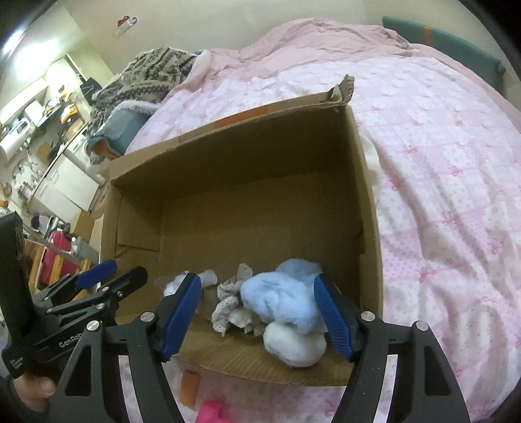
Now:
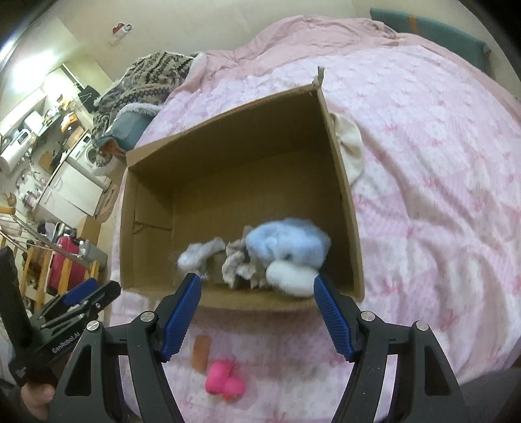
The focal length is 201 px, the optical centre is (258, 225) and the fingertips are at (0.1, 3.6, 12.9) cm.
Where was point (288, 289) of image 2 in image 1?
[288, 362]
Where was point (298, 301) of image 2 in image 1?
[299, 372]
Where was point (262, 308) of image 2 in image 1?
[258, 379]
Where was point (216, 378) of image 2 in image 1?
[205, 420]
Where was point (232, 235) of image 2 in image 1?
[227, 268]
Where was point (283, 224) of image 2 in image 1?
[286, 276]
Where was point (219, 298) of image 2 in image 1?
[209, 347]
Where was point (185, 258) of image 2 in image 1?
[172, 290]
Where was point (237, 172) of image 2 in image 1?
[235, 192]
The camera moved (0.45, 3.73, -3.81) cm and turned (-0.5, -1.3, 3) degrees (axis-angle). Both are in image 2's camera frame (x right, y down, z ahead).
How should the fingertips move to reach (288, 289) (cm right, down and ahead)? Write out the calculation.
Match in image 1: (288, 362)
Lens distortion: too large to triangulate
Depth ≈ 14.8 cm
Right of the camera ≈ 2.2 cm
Down from the camera ≈ 4.9 cm
Offset = (right, down, depth) - fingertips = (2.2, 4.9, 14.8) - (0.1, 3.6, 12.9) = (2.1, 1.3, 1.9) cm
If I closed now, would that point be between the fingertips? maybe
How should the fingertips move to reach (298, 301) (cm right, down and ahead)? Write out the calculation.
Match in image 1: (299, 372)
Lens distortion: too large to triangulate
Depth ≈ 14.5 cm
Right of the camera ≈ 3.1 cm
Down from the camera ≈ 5.8 cm
Offset = (right, down, depth) - fingertips = (3.1, 5.8, 14.5) - (0.1, 3.6, 12.9) = (3.0, 2.2, 1.6) cm
If I closed now, would that point be between the fingertips? no
